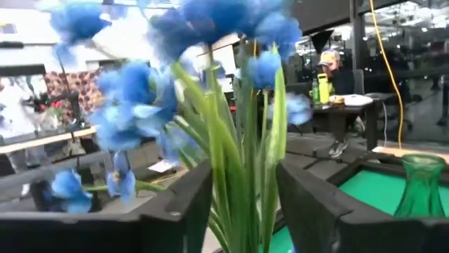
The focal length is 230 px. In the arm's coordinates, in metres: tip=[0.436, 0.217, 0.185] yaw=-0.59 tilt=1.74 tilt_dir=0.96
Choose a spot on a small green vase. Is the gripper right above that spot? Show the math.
Small green vase: at (419, 204)
Spot straight below the gripper: (247, 170)
Offset right in the image ≈ 0.187 m
Offset up in the image ≈ 0.125 m, after correcting for the viewing angle (in raw pixels, the point is below the landing spot)
Image right, in the arm's axes = (cos(yaw), sin(yaw)) = (cos(-0.59), sin(-0.59)) = (0.831, -0.556)
Image up, in the arm's axes = (-sin(yaw), cos(yaw)) = (0.556, 0.831)
Move = offset right · image right + offset up · image up = 0.187 · (0.831, -0.556) + 0.125 · (0.556, 0.831) = (0.225, 0.000) m
Goal = tip + move = (0.436, 0.217) + (0.225, 0.000) = (0.661, 0.217) m
Length of the move = √(0.225² + 0.000²) = 0.225 m
Lined up (within 0.02 m)? 0.225 ≥ 0.02, so no
